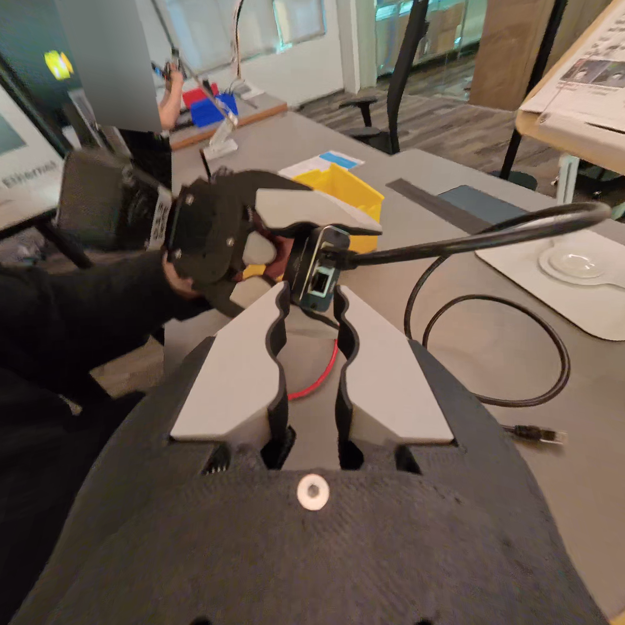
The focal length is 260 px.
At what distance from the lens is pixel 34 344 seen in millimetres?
311

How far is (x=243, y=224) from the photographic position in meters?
0.191

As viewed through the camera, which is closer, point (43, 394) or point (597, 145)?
point (597, 145)

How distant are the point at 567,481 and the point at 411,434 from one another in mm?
290

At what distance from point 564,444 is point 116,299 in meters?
0.507

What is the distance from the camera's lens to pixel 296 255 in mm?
194

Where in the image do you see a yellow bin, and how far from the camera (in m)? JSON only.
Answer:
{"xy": [352, 192], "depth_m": 0.513}

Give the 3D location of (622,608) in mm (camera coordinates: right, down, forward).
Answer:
(217, 208, 184)

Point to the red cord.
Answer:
(320,381)

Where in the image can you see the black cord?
(473,240)

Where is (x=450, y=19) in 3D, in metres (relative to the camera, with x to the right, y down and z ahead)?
(2.055, -4.360, 3.900)

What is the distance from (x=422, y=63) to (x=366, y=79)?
2.902 ft

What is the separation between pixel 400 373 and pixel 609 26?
0.514m

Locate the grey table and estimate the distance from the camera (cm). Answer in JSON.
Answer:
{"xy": [423, 176], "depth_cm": 65.4}

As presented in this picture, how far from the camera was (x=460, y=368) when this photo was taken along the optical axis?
32.0 cm

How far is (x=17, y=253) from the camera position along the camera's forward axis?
2760mm

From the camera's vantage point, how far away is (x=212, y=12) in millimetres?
3523

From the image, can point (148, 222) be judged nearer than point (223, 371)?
No

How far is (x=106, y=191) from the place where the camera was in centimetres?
11.5

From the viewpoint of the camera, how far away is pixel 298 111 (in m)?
4.338

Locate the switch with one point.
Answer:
[297,267]

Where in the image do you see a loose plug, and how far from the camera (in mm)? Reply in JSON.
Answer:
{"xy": [537, 436], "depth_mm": 252}

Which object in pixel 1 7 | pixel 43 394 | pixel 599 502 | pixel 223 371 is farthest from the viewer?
pixel 1 7
